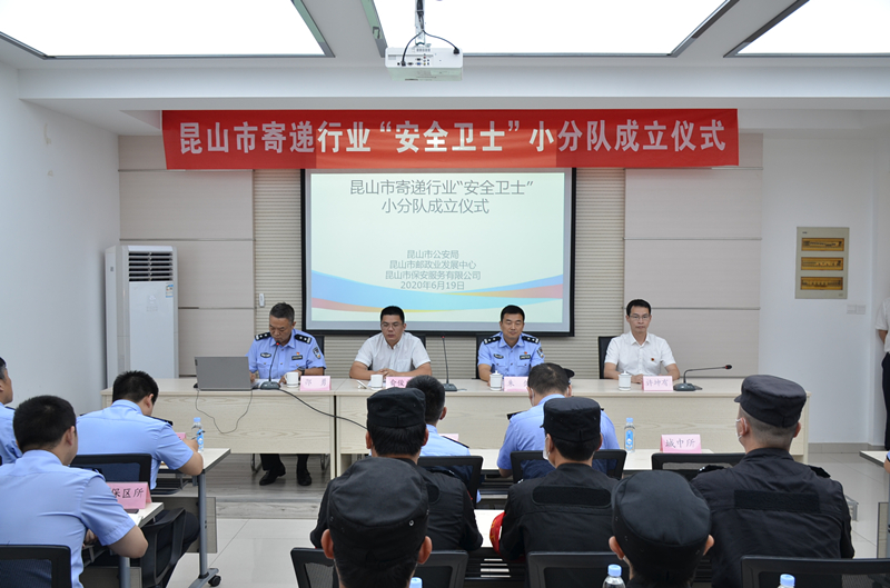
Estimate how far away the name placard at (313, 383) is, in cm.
587.6
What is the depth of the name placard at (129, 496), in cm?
343.6
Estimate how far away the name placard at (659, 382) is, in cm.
585.1
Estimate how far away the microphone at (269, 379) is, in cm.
572.2
